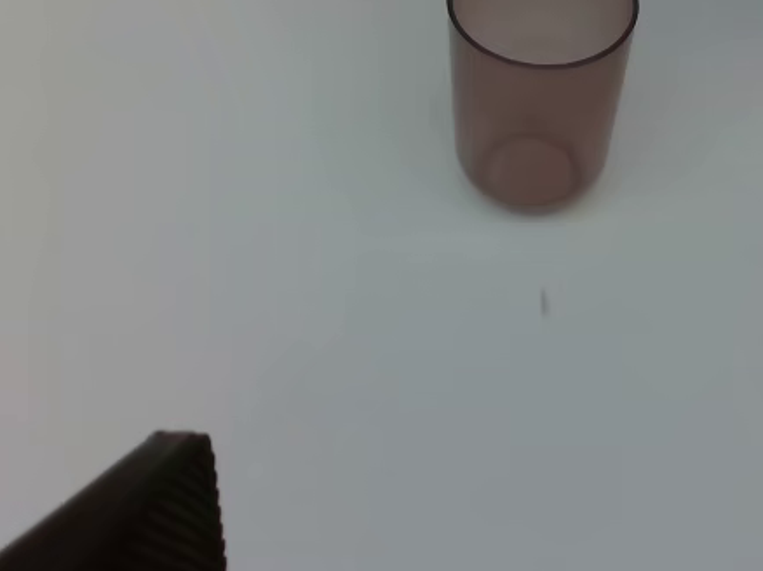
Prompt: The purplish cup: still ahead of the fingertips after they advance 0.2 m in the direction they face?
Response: Yes.

